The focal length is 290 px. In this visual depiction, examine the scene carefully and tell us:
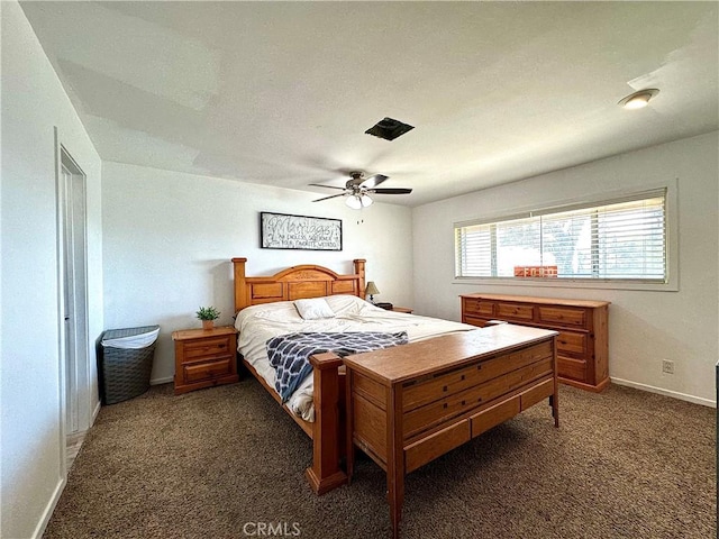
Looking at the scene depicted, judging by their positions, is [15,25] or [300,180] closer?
[15,25]

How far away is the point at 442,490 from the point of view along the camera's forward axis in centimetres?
167

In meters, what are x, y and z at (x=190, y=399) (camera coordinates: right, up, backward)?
(-1.68, -1.29, -2.88)

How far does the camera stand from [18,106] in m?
1.31

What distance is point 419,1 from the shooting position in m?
1.26

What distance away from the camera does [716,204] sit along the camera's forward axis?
2553 mm

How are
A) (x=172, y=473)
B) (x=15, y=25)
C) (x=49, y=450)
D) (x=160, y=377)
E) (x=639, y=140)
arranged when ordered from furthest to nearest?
(x=160, y=377) > (x=639, y=140) > (x=172, y=473) > (x=49, y=450) > (x=15, y=25)

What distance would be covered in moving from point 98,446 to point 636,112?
15.5 feet

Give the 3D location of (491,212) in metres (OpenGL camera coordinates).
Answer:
(1.94, 0.83, -4.27)

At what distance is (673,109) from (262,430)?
4.00 metres

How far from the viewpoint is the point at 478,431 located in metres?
1.75

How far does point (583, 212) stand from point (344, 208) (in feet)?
10.3

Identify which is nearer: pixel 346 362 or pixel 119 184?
pixel 346 362

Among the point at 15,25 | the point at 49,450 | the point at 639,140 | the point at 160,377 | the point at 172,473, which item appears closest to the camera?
the point at 15,25

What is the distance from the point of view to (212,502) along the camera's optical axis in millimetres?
1603

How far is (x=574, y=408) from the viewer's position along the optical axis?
2.59 meters

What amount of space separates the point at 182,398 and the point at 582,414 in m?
3.70

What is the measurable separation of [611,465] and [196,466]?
2667 mm

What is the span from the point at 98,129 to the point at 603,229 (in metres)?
5.03

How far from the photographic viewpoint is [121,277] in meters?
3.15

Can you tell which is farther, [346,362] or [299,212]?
[299,212]

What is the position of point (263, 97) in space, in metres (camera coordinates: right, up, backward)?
(-0.65, 1.16, -1.96)

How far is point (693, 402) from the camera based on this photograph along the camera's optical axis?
8.75 ft
